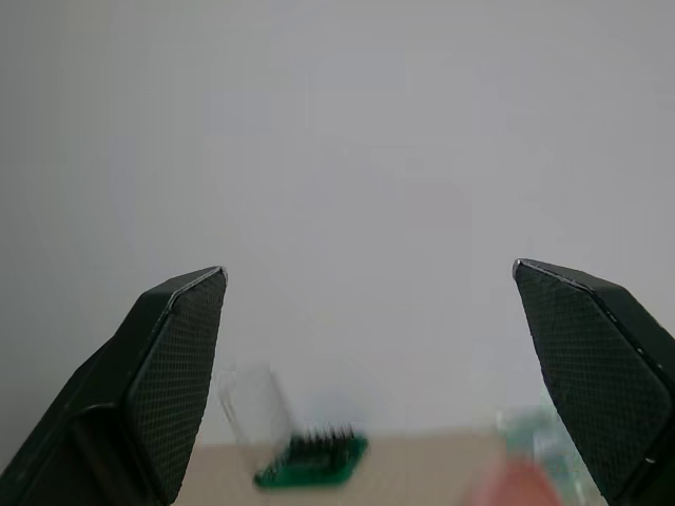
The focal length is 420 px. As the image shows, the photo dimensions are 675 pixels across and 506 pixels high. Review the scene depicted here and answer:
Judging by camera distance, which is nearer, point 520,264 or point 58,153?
point 520,264

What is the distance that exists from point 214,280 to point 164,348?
0.105 feet

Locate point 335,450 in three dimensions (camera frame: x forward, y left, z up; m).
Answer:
(0.611, -0.007, -0.293)

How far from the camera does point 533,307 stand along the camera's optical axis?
0.313ft

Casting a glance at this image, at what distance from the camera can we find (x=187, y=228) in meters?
0.794

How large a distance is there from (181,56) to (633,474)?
84.1 cm

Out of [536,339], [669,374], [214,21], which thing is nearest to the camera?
[669,374]

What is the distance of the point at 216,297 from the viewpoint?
99mm

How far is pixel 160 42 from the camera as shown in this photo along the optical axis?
2.440 feet

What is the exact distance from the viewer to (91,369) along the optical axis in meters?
0.061

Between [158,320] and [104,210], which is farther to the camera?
[104,210]

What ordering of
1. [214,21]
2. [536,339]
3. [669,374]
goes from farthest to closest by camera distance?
[214,21] > [536,339] > [669,374]

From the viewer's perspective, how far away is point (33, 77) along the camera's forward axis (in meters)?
0.852

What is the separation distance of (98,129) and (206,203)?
28.3 cm

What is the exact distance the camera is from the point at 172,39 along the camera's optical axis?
0.739 m

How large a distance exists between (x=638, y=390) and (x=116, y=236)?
0.951 metres

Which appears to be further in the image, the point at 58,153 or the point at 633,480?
the point at 58,153

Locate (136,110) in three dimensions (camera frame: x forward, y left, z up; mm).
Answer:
(783, 369, 271)

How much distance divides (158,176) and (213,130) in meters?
0.150

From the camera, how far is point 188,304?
0.078 meters

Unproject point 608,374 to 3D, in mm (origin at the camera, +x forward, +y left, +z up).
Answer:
(69, -46, -20)

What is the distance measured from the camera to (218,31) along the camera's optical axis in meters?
0.725

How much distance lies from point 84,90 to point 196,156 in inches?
10.95
